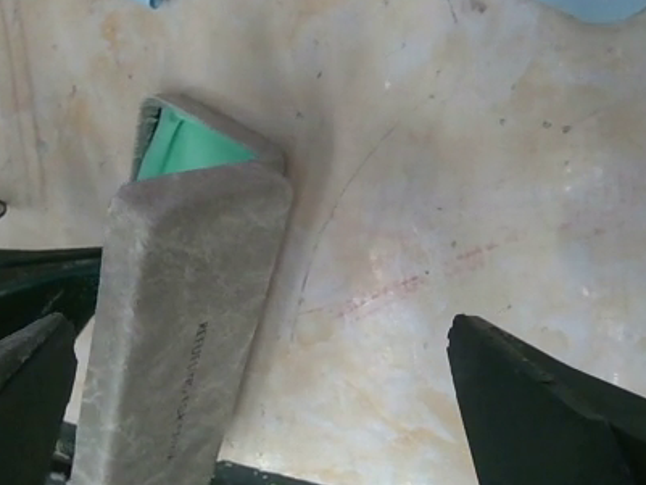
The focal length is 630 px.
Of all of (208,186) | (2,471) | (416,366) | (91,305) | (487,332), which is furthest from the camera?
(91,305)

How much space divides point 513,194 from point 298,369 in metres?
0.117

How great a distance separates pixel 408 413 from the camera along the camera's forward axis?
0.240 m

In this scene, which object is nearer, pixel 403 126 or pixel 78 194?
pixel 403 126

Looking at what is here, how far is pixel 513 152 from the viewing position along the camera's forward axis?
19.4 centimetres

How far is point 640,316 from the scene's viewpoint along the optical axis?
0.187 m

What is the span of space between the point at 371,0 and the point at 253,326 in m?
0.122

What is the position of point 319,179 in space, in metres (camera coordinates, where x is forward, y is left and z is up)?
(0.233, 0.001, 0.023)

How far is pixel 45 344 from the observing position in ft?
0.415

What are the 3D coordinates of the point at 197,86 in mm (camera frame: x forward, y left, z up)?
(253, 51, 63)

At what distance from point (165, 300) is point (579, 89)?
5.23 inches

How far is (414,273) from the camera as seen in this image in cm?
22.3

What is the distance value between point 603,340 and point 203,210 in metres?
0.126

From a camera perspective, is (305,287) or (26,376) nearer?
(26,376)

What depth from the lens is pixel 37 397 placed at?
0.400 feet

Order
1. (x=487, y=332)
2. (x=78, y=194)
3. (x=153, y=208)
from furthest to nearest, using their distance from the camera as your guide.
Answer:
(x=78, y=194)
(x=153, y=208)
(x=487, y=332)

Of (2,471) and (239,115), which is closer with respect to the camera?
(2,471)

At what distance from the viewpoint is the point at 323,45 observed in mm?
218

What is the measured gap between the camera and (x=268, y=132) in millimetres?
240

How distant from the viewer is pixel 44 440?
0.125 m

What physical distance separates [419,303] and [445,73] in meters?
0.079

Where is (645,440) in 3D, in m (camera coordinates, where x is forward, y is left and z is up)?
(0.078, -0.039, -0.024)

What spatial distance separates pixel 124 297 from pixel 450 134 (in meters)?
0.112
